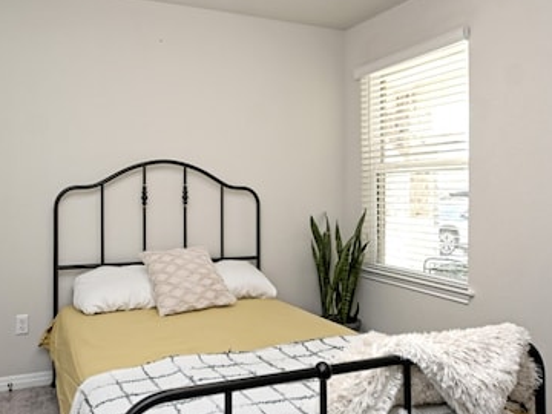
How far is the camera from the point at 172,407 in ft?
4.64

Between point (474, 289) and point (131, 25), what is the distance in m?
2.67

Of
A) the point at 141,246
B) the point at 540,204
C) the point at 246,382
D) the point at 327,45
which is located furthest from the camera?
the point at 327,45

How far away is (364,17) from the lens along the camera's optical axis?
3664 mm

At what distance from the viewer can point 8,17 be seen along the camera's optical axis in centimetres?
269

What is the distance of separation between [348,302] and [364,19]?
210cm

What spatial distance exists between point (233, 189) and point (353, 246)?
96 centimetres

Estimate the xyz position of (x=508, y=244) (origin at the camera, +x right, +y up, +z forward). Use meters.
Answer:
(1.21, -0.19, 2.79)

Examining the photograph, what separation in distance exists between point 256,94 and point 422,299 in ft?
5.93

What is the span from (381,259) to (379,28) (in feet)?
5.52

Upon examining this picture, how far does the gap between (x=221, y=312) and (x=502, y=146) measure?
1767 millimetres

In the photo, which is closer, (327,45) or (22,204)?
(22,204)

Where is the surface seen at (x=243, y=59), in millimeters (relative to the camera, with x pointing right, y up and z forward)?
(-254, 1090, 3506)

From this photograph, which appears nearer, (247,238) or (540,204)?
(540,204)

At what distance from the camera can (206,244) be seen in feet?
11.1

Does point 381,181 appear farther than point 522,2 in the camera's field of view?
Yes

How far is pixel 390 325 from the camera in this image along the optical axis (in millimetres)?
3556

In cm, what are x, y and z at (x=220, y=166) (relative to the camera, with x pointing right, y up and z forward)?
(-41, 29, 343)

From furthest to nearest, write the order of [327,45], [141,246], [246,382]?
[327,45], [141,246], [246,382]

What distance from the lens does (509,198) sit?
278cm

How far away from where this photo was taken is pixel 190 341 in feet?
7.07

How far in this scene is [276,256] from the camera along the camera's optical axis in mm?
3686

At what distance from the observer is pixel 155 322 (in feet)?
7.93
